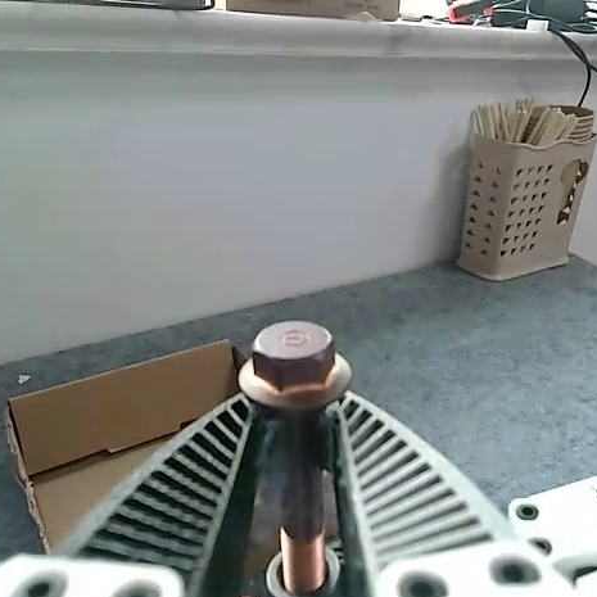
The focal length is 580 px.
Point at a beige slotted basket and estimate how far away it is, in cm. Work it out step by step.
Pixel: (525, 189)
Edges: (517, 275), (533, 147)
Size in pixels = √((533 - 517)² + (275 - 147)²) = 129 px
Physical size ≈ 15.5 cm
Depth = focal length · physical size / size in pixels = 580 · 15.5 / 129 = 69.7 cm
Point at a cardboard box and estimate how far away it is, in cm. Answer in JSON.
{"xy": [82, 433], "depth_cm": 37.6}
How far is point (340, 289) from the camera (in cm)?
64.1
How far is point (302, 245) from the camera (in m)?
0.597
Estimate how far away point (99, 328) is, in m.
0.517
